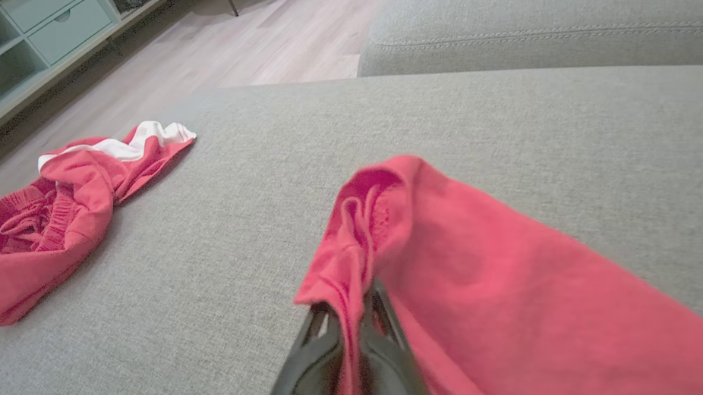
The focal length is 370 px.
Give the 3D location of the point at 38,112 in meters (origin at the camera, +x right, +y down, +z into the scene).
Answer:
(-1.663, -0.454, 2.006)

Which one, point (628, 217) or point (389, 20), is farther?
point (389, 20)

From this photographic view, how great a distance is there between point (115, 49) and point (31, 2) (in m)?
0.578

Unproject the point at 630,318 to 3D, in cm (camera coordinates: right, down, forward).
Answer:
(9.9, 4.2, 12.7)

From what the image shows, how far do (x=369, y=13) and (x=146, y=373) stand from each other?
1.555 metres

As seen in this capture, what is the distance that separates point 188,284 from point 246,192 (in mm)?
83

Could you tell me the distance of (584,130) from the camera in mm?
232

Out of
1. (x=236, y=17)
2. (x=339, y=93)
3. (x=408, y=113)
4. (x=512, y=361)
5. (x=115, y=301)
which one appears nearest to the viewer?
(x=512, y=361)

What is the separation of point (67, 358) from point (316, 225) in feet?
0.623

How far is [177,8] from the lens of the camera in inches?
102.09

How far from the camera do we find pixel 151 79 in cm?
177.1

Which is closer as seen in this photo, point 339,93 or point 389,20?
point 339,93

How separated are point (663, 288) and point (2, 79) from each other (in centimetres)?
240.7

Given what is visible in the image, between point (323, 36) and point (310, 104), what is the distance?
1248 mm

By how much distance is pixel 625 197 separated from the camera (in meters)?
0.189

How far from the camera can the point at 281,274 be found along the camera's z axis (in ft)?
0.717

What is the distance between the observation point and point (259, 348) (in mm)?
189

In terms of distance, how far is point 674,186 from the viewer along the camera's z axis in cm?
18.5

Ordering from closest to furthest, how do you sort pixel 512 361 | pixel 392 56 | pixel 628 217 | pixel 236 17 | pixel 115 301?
pixel 512 361, pixel 628 217, pixel 115 301, pixel 392 56, pixel 236 17

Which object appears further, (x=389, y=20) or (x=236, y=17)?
(x=236, y=17)

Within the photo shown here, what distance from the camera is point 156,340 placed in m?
0.215

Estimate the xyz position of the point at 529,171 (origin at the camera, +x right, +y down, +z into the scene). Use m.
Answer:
(0.101, -0.014, 0.219)

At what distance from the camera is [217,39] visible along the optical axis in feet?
6.138
